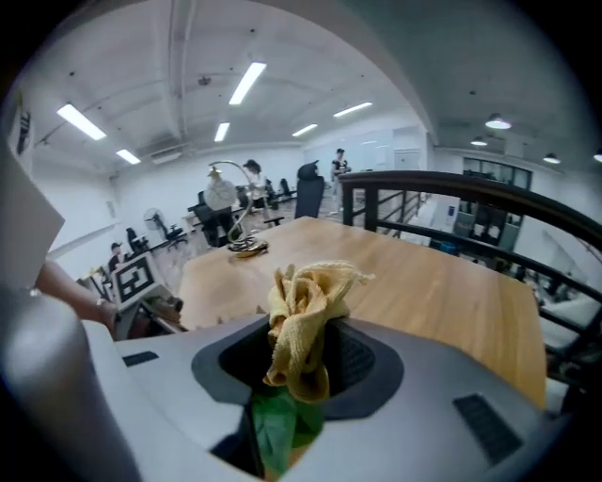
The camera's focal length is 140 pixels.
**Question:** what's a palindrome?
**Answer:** it's a word or phrase that reads the same forwards and backwards, like "level".

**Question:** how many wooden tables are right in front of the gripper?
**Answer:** just one

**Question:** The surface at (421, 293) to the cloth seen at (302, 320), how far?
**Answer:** 0.362 metres

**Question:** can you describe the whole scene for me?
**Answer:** it's a wide fisheye view of a bright white room with strip lights on the ceiling, with a gripper holding a bunched-up tan cloth in front of a wooden table. a black railing runs along the right side of the table, and there are chairs and a few people further back.

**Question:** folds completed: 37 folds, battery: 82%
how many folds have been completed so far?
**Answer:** 37 folds

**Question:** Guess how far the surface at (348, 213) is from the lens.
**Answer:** 0.778 metres

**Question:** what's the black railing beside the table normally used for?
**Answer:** keeping people from falling

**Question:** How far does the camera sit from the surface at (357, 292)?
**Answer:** 0.327 metres

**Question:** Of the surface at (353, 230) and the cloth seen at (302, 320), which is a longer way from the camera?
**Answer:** The surface at (353, 230)

